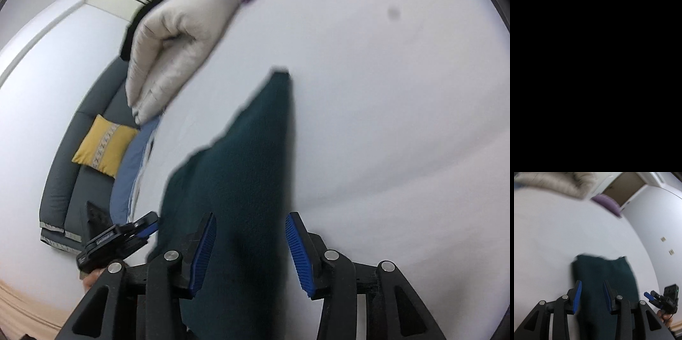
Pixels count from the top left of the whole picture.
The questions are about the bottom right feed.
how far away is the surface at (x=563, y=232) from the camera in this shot 239 mm.
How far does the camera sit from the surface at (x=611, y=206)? 769 mm.
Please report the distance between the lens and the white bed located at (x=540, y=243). 169 mm.
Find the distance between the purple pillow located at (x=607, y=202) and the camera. 744 mm.
